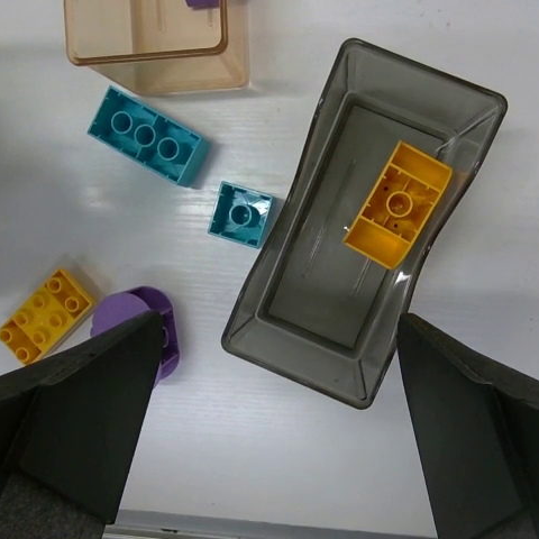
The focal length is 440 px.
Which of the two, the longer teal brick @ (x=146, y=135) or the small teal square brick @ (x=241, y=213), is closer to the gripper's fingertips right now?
the small teal square brick
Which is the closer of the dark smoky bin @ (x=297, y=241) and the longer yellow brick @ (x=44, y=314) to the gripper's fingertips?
the dark smoky bin
